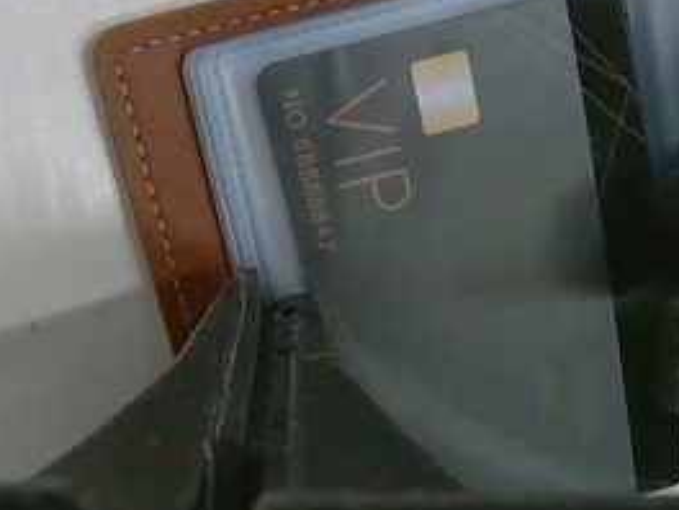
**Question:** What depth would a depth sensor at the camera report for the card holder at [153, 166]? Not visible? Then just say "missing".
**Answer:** Roughly 14.3 centimeters from the viewpoint.

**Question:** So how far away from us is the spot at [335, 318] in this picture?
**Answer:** About 15.4 centimeters from the camera.

